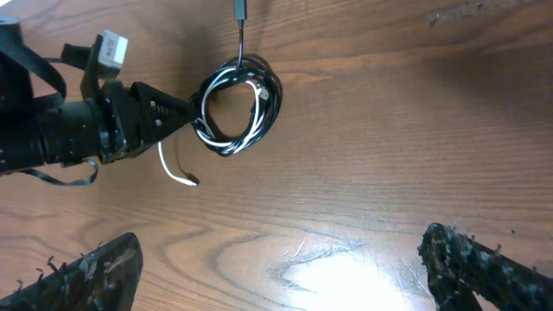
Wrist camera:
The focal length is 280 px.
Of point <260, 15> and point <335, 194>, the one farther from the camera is point <260, 15>.
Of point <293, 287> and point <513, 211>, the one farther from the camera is point <293, 287>.
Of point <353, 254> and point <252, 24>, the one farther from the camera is point <252, 24>.
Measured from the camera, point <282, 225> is 32.9 cm away.
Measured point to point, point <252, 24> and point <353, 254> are 30.8 cm apart.
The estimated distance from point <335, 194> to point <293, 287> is 11.6 cm.
